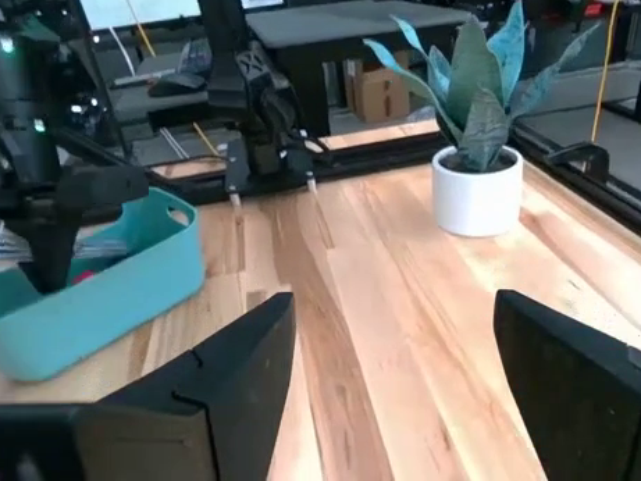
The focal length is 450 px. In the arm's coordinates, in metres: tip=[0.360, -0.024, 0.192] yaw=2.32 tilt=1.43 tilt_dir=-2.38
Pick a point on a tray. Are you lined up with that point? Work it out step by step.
Tray: at (85, 300)
Spot straight below the gripper: below the picture
Error right in the picture ≈ -0.243 m
Error up in the picture ≈ 0.200 m
Picture right, in the arm's axes = (cos(yaw), sin(yaw)) = (cos(2.32), sin(2.32)) = (-0.681, 0.732)
Picture up, in the arm's axes = (-sin(yaw), cos(yaw)) = (-0.732, -0.681)
Move = error right · picture right + error up · picture up = -0.243 · (-0.681, 0.732) + 0.200 · (-0.732, -0.681) = (0.019, -0.314) m
New position = tip + move = (0.360, -0.024) + (0.019, -0.314) = (0.379, -0.338) m
Length of the move = √(0.019² + (-0.314)²) = 0.315 m
Lined up (within 0.02 m)? 0.315 ≥ 0.02, so no
